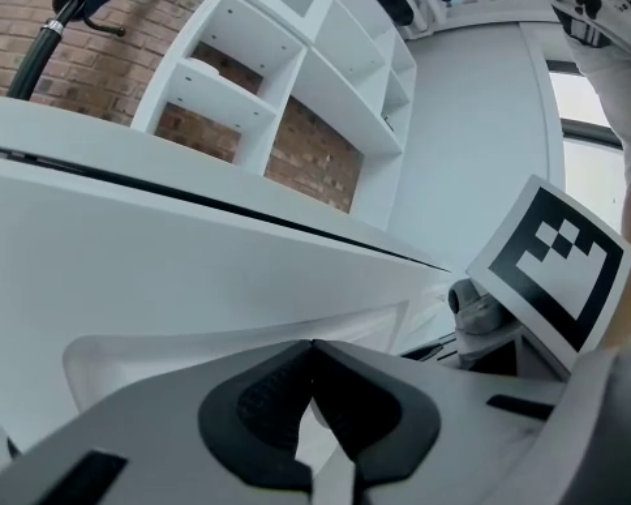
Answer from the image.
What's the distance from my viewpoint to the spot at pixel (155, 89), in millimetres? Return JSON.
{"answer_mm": 238}

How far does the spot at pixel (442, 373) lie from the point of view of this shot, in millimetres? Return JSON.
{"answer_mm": 65}

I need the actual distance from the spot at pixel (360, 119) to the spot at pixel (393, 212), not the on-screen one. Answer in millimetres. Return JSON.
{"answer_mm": 653}

